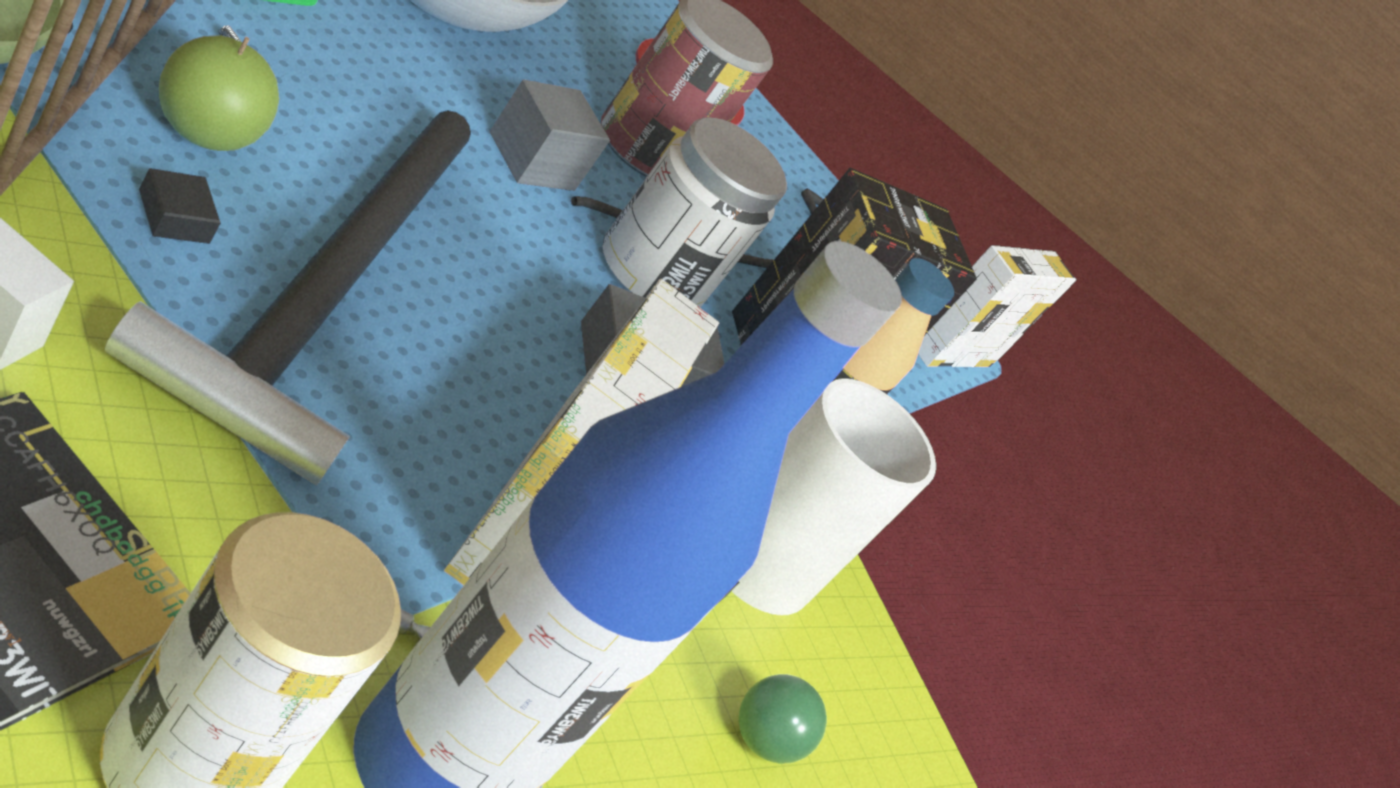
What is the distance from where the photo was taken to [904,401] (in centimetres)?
108.2

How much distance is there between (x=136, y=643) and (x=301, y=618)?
5.10 inches

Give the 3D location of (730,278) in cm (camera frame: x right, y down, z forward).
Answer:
(2.0, -7.7, 106.1)

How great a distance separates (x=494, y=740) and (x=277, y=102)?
401mm

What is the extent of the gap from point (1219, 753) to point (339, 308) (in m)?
1.843

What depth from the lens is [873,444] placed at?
2.823 feet

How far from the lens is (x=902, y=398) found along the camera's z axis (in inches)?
42.63

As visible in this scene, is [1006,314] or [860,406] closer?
[860,406]

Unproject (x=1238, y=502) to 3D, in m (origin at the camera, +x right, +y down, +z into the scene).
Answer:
(0.981, 0.198, 2.903)

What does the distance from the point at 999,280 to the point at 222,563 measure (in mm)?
683

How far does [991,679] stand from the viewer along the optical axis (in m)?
2.113

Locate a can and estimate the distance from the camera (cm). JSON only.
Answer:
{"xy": [255, 660], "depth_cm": 51.2}

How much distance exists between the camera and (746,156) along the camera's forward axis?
95.3 centimetres

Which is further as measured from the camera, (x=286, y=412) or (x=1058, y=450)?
(x=1058, y=450)

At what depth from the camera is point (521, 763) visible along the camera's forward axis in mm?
608

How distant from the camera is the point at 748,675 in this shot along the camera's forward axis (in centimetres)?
81.4

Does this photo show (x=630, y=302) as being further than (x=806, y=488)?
Yes

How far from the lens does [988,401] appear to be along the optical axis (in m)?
2.625
